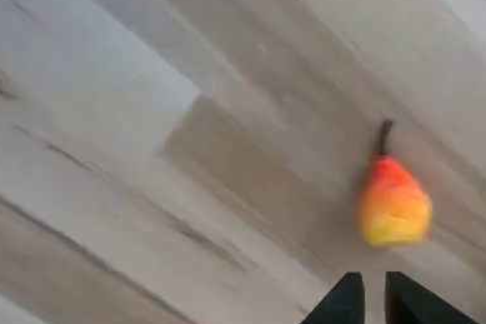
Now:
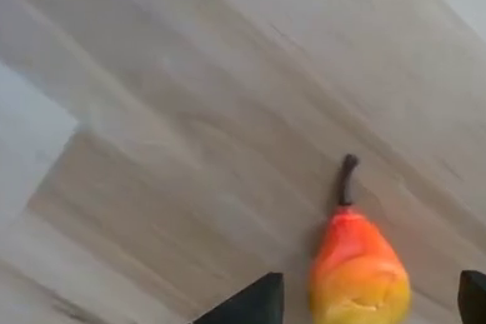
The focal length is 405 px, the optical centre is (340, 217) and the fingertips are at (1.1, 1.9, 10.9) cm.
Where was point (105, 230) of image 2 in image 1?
[214, 171]
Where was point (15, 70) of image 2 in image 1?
[158, 52]
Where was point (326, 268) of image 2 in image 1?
[373, 193]
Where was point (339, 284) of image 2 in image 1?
[382, 204]
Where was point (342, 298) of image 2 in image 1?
[384, 213]
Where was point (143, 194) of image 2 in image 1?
[243, 145]
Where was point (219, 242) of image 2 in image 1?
[293, 179]
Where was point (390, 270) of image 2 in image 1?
[417, 195]
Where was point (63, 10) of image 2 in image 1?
[194, 10]
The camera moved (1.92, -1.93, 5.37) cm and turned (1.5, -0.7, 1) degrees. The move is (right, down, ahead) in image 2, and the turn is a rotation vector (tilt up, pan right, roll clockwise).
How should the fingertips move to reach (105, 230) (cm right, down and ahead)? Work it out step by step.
In image 1: (214, 171)
Lens distortion: small
With the camera's turn undone = (214, 171) rotated by (-1.5, 0.7, -1) degrees = (219, 184)
Disparity in x = 219 − 105 = 114 px
Pixels from centre = 219 − 340 = -121 px
Depth = (focal length × move right − pixels from centre × move ahead) / disparity = (405 × 1.92 − (-121) × 5.37) / 114 = (777.6 − (-649.77)) / 114 = 1427.37 / 114 = 12.5 cm
Right of the camera = (x − centre x) × depth / focal length = (105 − 340) × 12.5 / 405 = -7.3 cm
Down from the camera = (y − centre y) × depth / focal length = (230 − 217) × 12.5 / 405 = 0.4 cm
From the fingertips = (right, down, depth) − fingertips = (-7.3, 0.4, 12.5) − (1.1, 1.9, 10.9) = (-8.4, -1.5, 1.6) cm
Between the fingers? no
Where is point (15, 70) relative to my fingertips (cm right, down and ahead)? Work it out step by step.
In image 1: (158, 52)
Lens distortion: small
With the camera's turn undone = (158, 52) rotated by (-1.5, 0.7, -1) degrees = (163, 68)
Disparity in x = 163 − 15 = 148 px
Pixels from centre = 163 − 340 = -177 px
Depth = (focal length × move right − pixels from centre × move ahead) / disparity = (405 × 1.92 − (-177) × 5.37) / 148 = (777.6 − (-950.49)) / 148 = 1728.09 / 148 = 11.7 cm
Right of the camera ≈ -9.6 cm
Down from the camera ≈ -4.3 cm
From the fingertips = (right, down, depth) − fingertips = (-9.6, -4.3, 11.7) − (1.1, 1.9, 10.9) = (-10.7, -6.2, 0.8) cm
Between the fingers? no
